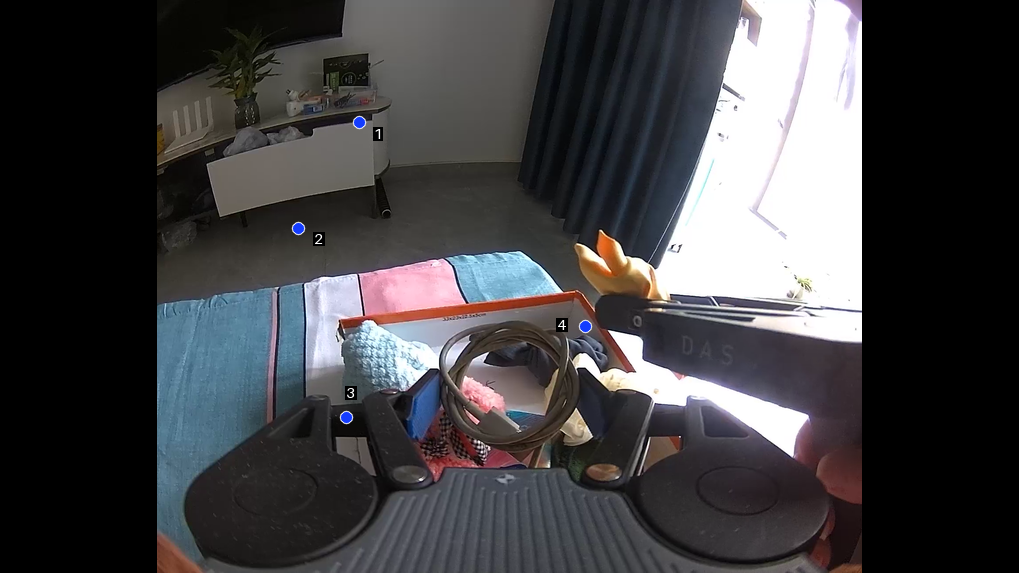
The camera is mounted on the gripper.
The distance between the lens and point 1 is 71.6 centimeters.
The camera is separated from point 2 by 102.1 centimeters.
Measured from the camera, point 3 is 8.3 centimeters away.
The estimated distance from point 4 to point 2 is 119.8 centimeters.
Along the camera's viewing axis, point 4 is 27.6 centimeters out.
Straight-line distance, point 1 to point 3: 89.6 centimeters.
